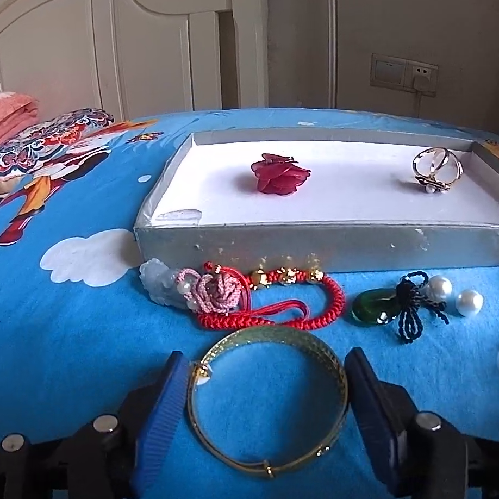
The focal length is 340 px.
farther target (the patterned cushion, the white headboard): The white headboard
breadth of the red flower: 3.8 cm
